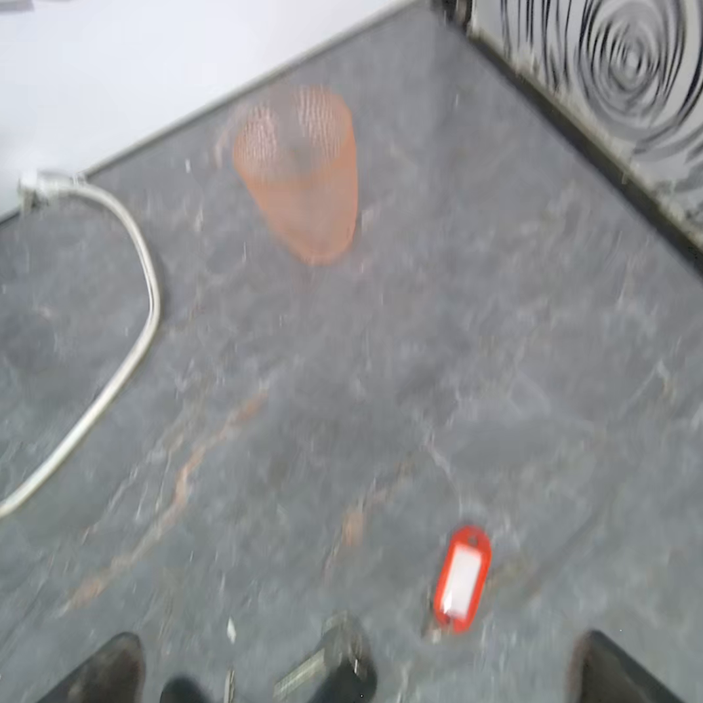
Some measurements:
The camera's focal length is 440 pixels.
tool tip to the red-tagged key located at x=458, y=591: 15.3 cm
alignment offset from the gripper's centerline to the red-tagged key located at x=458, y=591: right: 5.0 cm, down: 10.3 cm
